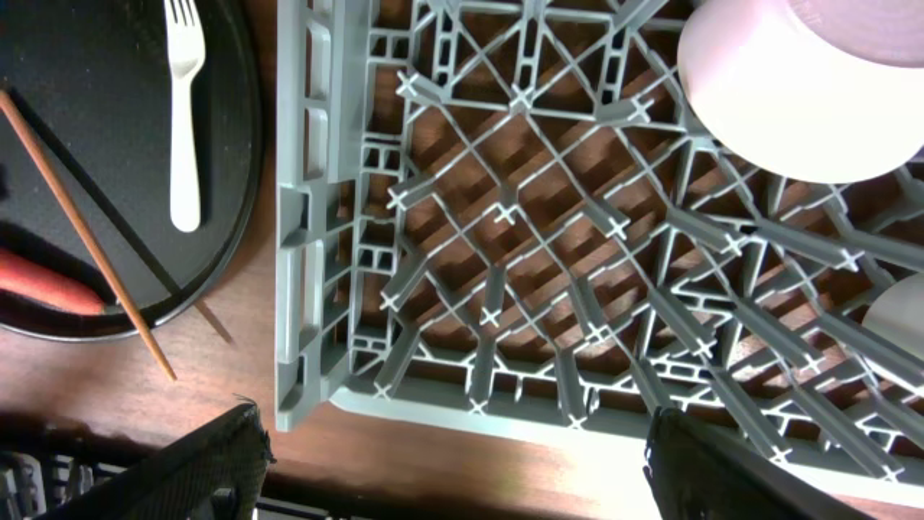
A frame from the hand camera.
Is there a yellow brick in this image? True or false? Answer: false
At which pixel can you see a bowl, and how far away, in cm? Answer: (x=809, y=72), 17.7 cm
